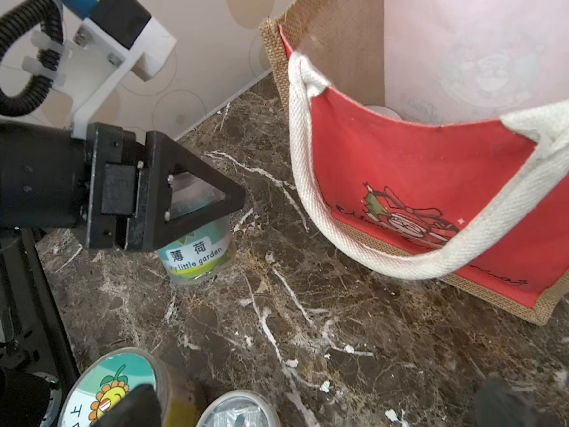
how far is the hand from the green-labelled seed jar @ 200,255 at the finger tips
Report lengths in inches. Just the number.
6.0
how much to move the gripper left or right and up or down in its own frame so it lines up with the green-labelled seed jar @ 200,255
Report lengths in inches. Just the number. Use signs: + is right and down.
[-3.2, 1.5]
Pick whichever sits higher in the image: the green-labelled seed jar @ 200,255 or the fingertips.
the green-labelled seed jar @ 200,255
